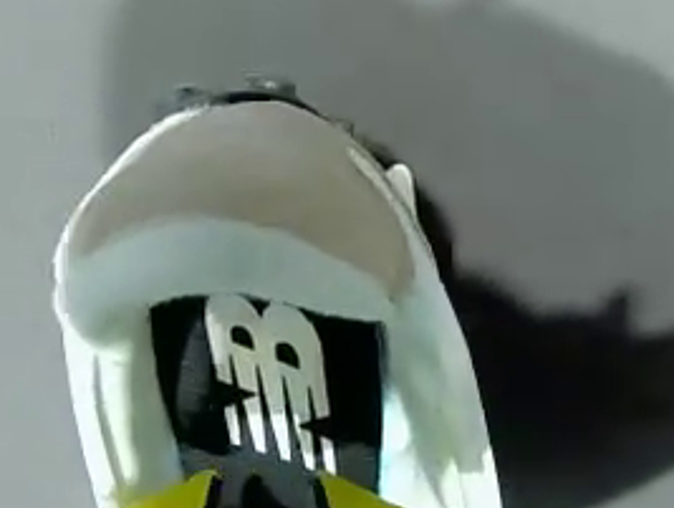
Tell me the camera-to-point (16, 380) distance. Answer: 17.2 centimetres
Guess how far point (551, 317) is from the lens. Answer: 18.5 centimetres
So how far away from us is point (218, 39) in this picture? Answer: 16.5 centimetres
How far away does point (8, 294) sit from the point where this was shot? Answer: 16.8 centimetres
